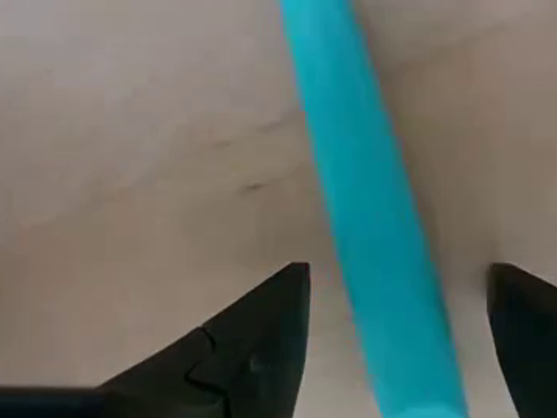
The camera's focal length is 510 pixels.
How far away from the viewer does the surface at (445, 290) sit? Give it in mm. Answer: 112 mm.
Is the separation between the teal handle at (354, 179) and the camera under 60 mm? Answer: No.
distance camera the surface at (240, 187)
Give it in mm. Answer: 113 mm.
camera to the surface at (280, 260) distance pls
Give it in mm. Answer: 116 mm.
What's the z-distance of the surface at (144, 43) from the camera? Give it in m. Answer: 0.107 m.
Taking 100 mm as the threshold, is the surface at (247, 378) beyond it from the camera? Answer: No.
